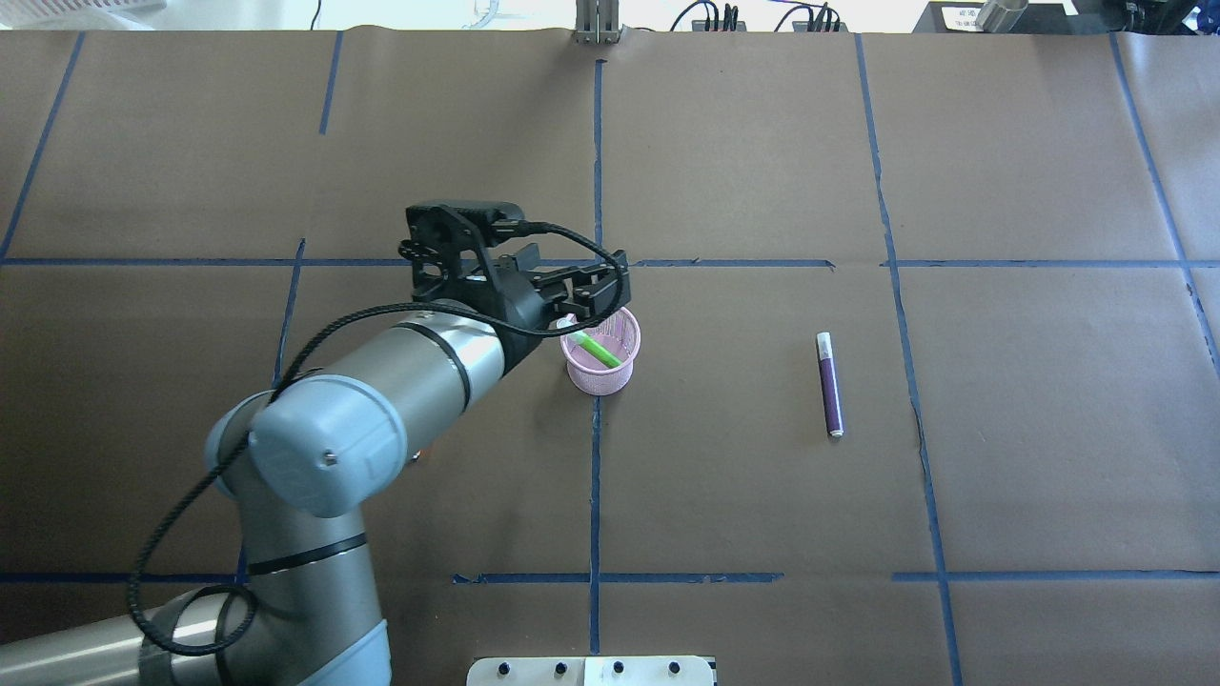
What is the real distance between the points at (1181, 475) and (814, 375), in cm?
44.6
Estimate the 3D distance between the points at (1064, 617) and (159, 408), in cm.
108.9
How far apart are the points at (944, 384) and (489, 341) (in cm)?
63.9
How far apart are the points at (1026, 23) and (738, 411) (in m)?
0.839
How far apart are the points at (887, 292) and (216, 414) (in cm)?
87.0
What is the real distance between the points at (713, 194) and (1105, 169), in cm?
56.9
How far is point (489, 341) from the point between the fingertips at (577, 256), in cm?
18.5
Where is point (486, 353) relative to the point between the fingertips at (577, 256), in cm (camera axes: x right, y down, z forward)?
-5.2, 8.6, -16.3
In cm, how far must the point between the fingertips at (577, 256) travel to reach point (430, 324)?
20.9
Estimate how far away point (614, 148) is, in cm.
96.6
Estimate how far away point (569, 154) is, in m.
0.958
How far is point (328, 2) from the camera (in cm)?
119.5
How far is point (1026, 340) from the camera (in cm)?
86.2
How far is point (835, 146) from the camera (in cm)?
97.3
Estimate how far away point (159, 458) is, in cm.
79.5
